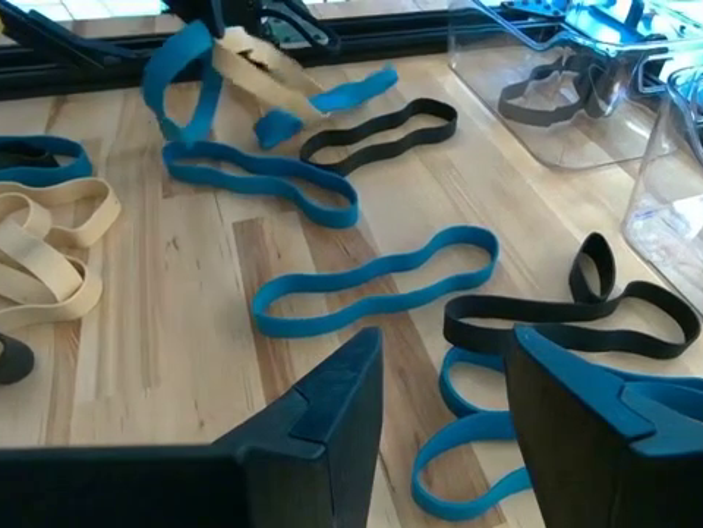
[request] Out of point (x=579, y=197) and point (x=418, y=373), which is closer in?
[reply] Point (x=418, y=373).
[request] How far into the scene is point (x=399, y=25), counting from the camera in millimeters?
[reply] 542mm.
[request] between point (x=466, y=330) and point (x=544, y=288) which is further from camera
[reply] Point (x=544, y=288).
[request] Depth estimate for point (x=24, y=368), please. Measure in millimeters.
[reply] 253mm.
